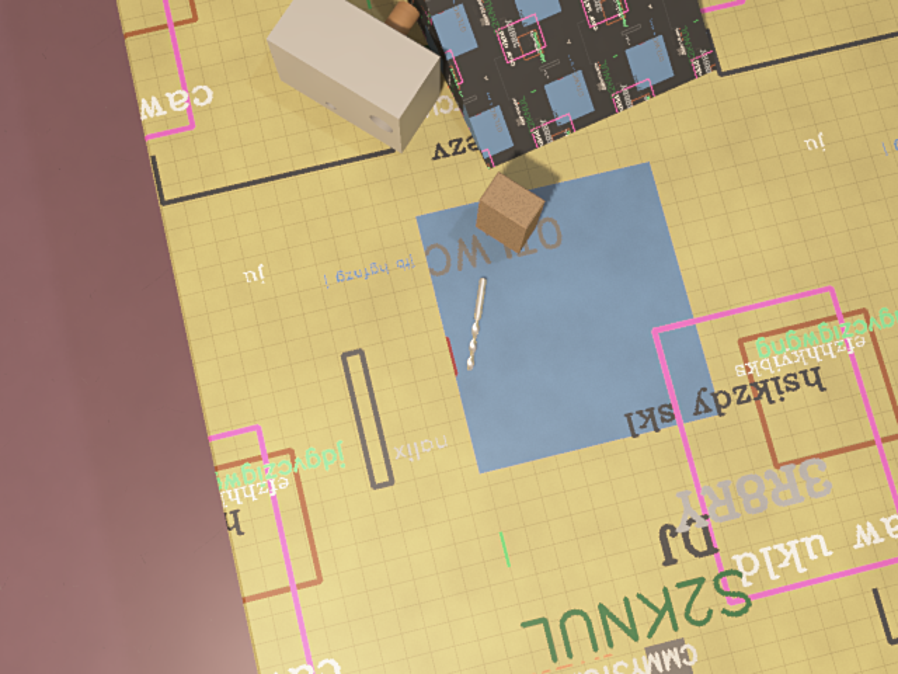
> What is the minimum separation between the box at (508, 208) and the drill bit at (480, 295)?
2.4 cm
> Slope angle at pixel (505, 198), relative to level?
0 deg
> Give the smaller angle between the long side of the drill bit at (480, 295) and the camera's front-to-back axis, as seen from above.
4 deg
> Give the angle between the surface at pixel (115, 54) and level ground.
0 deg
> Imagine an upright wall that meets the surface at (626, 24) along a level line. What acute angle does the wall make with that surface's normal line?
30 deg
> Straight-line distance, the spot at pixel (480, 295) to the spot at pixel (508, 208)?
6.8 cm
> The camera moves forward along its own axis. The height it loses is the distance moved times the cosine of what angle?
9 deg
